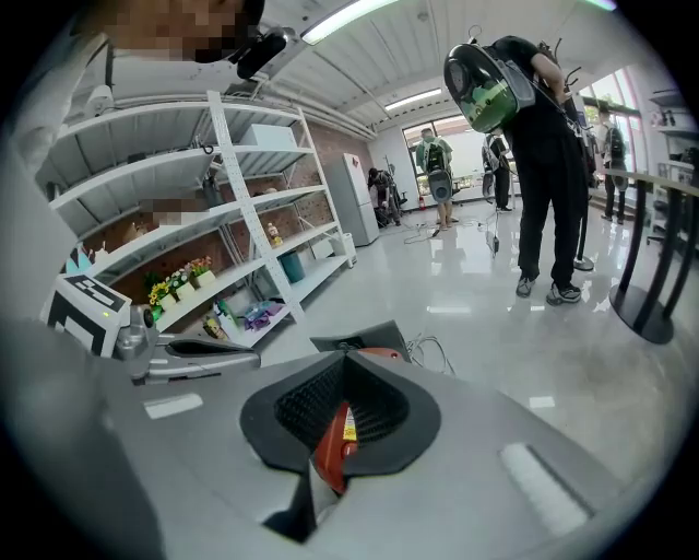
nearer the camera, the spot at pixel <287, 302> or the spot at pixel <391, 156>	The spot at pixel <287, 302>.
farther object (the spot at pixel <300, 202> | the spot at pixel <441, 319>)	The spot at pixel <300, 202>.
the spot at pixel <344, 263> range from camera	2.21 m.
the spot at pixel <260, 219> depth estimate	1.69 m.
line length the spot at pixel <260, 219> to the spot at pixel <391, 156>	4.48 m.
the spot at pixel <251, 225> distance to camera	0.99 m.
